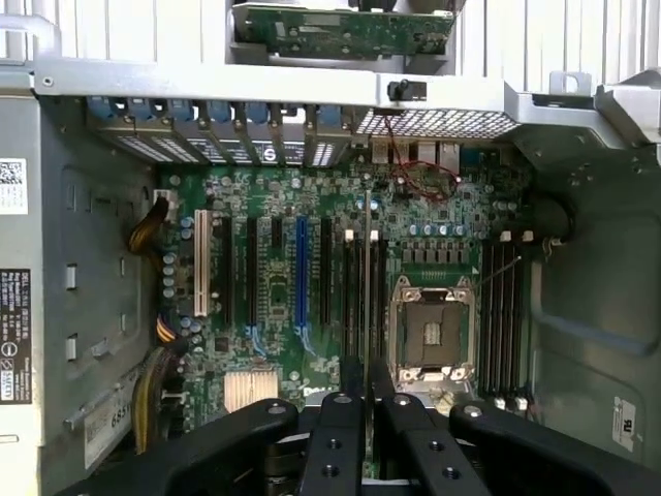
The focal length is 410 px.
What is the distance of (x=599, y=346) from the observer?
28.7 centimetres

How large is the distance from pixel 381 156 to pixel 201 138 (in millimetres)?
158

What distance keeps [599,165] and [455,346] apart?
18.1 centimetres

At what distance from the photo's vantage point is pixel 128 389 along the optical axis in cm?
29.4

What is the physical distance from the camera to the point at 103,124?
22.6 cm

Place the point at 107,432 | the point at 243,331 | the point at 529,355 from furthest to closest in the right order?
1. the point at 529,355
2. the point at 243,331
3. the point at 107,432

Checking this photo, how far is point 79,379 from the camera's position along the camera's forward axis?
0.748 ft

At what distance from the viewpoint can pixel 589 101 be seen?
0.742 ft

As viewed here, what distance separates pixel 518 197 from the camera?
0.364 metres

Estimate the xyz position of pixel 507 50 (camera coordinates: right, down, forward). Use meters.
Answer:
(0.169, -0.192, 0.382)

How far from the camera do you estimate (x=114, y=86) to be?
0.187 m

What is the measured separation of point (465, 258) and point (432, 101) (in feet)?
0.620

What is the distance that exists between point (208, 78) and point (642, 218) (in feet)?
0.879

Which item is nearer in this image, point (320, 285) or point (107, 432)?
point (107, 432)

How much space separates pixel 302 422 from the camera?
0.102 meters

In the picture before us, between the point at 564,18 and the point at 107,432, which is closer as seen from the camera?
the point at 107,432

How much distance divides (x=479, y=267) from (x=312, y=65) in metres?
0.231

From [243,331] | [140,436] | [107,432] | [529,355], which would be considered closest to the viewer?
[107,432]

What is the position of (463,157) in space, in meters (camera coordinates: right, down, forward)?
(0.118, -0.084, 0.358)

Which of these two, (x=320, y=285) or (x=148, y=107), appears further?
(x=320, y=285)

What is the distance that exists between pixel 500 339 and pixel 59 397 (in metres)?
0.332

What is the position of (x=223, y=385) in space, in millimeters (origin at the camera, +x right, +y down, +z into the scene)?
(-89, 112, 341)

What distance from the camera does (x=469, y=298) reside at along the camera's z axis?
14.22 inches
